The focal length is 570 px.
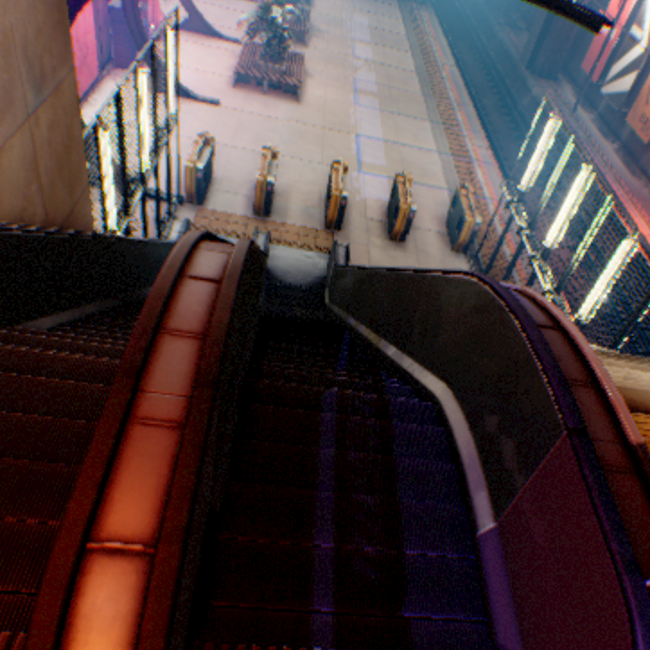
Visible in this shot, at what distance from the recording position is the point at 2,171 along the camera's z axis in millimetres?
5820

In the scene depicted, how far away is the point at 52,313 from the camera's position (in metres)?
6.02

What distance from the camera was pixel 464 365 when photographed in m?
3.97

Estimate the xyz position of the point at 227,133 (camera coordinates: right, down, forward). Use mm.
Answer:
(-3279, -6424, 20854)

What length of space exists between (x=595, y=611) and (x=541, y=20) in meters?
37.7

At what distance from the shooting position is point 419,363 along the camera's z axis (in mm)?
5120

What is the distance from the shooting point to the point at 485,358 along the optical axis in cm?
360

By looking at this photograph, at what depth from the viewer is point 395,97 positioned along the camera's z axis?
26.9 metres

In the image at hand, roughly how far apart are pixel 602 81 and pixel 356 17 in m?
14.4

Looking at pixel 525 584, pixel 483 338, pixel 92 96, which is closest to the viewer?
pixel 525 584

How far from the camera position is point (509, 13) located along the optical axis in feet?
143

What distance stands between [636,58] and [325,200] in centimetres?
1830

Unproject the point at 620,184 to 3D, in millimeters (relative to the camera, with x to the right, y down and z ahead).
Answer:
(12717, -5924, 24702)

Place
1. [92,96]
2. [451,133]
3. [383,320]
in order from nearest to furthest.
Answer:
[383,320], [92,96], [451,133]

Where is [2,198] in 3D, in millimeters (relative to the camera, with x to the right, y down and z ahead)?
(-3057, -1166, 5866)

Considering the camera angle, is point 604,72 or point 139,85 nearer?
point 139,85

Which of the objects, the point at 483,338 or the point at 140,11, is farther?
the point at 140,11

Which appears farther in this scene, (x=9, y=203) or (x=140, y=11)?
(x=140, y=11)

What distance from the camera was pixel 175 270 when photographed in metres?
3.05

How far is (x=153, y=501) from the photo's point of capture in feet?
6.59

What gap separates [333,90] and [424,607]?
25821mm

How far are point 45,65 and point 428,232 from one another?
13369 mm

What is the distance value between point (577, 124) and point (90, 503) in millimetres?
32378
